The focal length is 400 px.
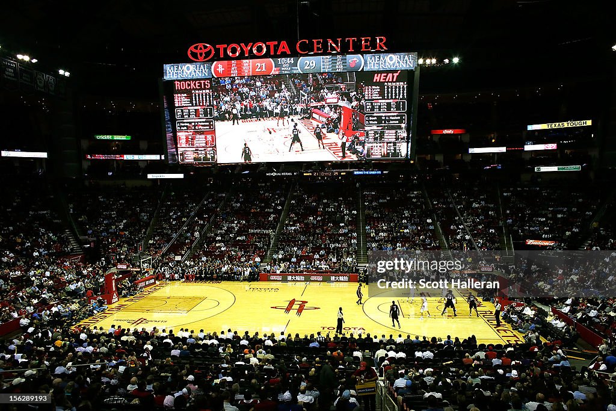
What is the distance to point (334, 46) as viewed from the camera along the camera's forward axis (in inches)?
1103

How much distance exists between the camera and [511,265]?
1083 inches

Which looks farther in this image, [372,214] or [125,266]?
[372,214]

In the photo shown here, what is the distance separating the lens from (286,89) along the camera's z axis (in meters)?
28.7

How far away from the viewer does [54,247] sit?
109ft

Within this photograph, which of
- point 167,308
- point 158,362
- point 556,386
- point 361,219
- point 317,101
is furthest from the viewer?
point 361,219

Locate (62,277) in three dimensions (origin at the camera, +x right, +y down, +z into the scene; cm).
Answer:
(-1695, 494, 2791)

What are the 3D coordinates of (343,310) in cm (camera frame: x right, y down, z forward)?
(199, 594, 2284)

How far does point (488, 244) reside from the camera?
33.9 meters

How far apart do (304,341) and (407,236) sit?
72.9 feet

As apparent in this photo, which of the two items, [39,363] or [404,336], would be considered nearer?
[39,363]

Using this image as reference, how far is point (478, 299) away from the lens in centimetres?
2480

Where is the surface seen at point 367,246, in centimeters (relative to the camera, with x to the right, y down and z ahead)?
(512, 353, 3494)

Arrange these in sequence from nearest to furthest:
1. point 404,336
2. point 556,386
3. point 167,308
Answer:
1. point 556,386
2. point 404,336
3. point 167,308

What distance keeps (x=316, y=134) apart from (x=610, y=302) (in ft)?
62.9

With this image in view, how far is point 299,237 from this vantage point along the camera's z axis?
35938 mm

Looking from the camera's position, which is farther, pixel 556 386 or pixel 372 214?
pixel 372 214

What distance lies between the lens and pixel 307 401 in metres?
9.25

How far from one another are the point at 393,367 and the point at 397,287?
16.2 meters

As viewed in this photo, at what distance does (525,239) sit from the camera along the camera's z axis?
3381 cm

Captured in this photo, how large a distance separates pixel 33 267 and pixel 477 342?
2886 cm

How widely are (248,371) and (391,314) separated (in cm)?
962

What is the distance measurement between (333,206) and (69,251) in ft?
79.0
